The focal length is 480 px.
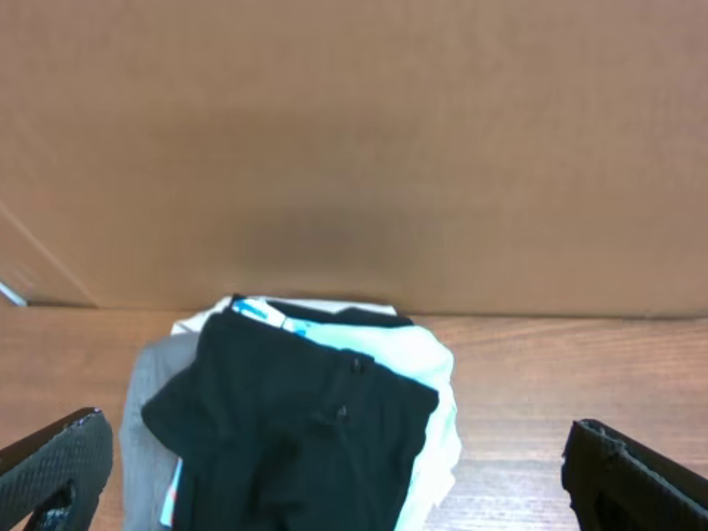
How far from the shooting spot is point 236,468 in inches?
13.81

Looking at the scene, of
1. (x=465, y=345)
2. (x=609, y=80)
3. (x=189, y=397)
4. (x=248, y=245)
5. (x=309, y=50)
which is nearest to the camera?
(x=309, y=50)

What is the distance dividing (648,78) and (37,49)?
15.16 inches

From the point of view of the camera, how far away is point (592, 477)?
87 millimetres

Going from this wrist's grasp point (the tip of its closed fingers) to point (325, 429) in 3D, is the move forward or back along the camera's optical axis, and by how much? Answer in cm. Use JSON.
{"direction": "forward", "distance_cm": 24.6}

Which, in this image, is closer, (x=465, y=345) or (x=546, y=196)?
(x=546, y=196)

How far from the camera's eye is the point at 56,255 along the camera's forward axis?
495 mm

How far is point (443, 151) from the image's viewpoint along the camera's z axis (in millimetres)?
361

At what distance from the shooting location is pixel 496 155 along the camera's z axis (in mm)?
366

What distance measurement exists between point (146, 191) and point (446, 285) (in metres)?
0.317

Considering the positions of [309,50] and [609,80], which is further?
[609,80]

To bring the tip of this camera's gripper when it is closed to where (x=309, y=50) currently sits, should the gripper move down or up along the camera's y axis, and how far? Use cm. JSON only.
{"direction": "up", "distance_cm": 16.4}

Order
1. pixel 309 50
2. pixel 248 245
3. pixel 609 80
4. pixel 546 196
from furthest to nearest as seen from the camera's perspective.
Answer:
1. pixel 248 245
2. pixel 546 196
3. pixel 609 80
4. pixel 309 50

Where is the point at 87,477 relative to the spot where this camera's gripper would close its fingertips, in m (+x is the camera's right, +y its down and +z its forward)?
(-0.045, 0.005, -0.009)

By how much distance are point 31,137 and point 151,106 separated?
10.7 cm

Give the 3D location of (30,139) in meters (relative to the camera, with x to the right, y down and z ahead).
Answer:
(-0.244, -0.095, 0.351)

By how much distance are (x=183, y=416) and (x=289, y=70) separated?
0.262 metres

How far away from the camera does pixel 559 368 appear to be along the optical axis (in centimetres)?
55.0

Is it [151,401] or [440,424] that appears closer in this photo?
[151,401]

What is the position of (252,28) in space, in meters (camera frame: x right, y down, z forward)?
(-0.059, -0.139, 0.278)

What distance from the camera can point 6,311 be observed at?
1.947ft

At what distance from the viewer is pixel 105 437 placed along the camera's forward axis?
0.094m

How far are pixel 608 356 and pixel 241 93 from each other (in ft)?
1.613

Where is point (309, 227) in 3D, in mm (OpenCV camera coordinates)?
(-42, -35, 443)

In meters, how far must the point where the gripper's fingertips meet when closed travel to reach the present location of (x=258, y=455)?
0.279

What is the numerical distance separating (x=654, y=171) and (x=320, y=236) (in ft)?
0.924

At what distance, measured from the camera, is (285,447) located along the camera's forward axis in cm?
33.7
